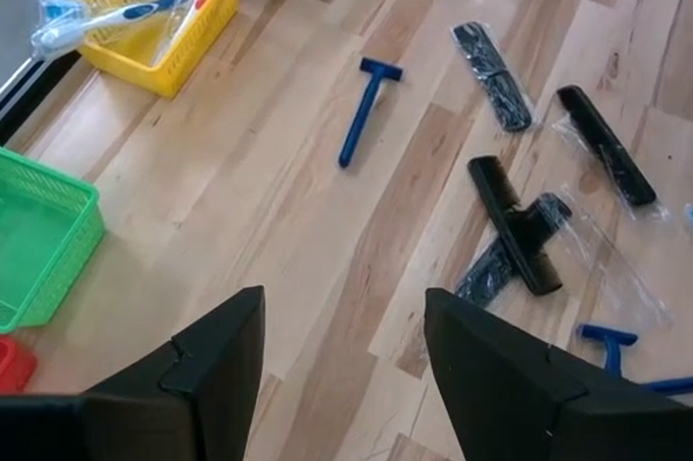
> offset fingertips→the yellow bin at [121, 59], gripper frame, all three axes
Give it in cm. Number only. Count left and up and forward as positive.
15.8, 7.0, 28.1
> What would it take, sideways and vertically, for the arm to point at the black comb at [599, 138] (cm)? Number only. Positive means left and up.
-24.8, 0.7
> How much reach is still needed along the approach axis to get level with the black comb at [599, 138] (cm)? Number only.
29.6
